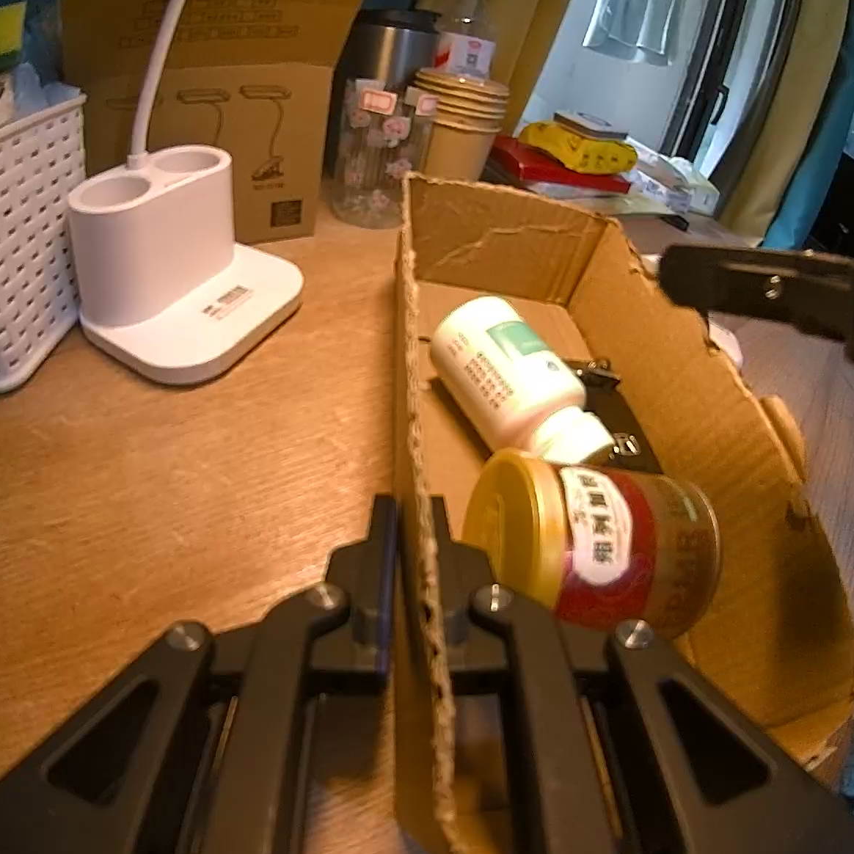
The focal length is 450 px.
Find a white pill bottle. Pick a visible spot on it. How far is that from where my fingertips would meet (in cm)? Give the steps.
Where the fingertips would meet: pixel (403, 513), depth ≈ 13.1 cm
White pill bottle: pixel (511, 385), depth ≈ 15.2 cm
Forward = object depth − fingertip depth = 15.2 − 13.1 = 2.1 cm
Right of the fingertips ≈ 3.7 cm
Down from the fingertips ≈ -3.8 cm
Straight-line distance = √(forward² + right² + down²) = √(2.1² + 3.7² + (-3.8)²) = 5.7 cm
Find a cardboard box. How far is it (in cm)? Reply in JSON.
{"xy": [259, 41], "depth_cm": 17.2}
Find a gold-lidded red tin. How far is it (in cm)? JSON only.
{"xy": [605, 547], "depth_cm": 9.1}
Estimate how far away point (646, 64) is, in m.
1.259
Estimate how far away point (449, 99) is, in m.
0.272
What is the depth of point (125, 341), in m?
0.172
